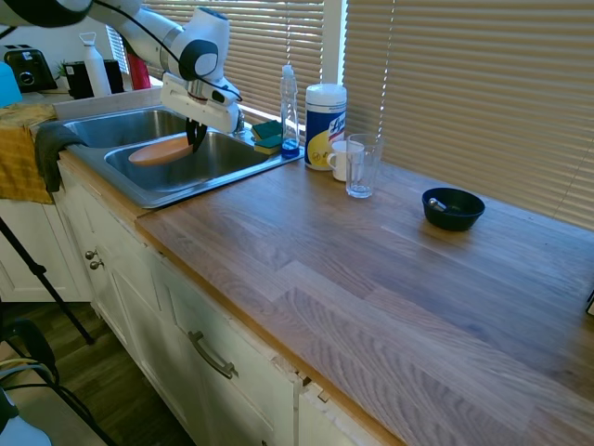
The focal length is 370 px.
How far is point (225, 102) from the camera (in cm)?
84.8
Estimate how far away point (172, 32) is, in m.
0.711
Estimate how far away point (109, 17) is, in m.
0.517
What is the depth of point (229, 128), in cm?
89.6
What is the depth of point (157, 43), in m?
0.714
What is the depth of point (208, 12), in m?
0.746
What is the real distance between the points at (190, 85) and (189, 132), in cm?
14.2
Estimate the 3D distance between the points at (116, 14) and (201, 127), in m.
0.420
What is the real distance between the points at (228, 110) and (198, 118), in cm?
9.6
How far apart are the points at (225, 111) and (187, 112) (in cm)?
11.3
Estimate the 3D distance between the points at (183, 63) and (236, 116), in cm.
20.2
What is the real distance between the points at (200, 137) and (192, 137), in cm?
2.2
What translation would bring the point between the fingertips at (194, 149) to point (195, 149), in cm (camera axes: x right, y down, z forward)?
0.7, 0.3, -1.5
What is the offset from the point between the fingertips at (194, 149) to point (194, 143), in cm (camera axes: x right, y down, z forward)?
0.7, -1.0, -2.4
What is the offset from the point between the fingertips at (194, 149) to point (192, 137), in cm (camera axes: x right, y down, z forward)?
0.5, -2.5, -3.4
